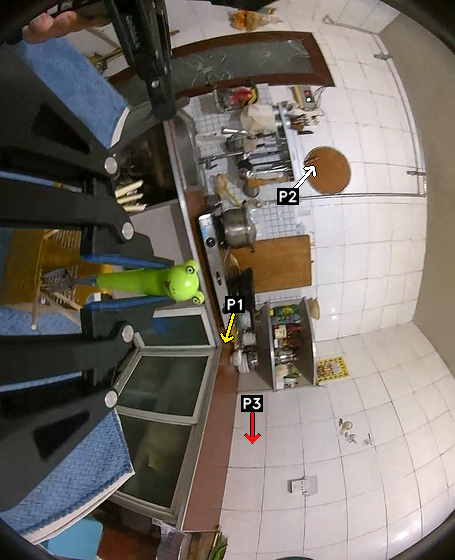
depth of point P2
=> 128 cm.
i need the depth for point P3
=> 117 cm.
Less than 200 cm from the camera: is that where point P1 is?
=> Yes.
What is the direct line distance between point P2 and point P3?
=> 196 cm.
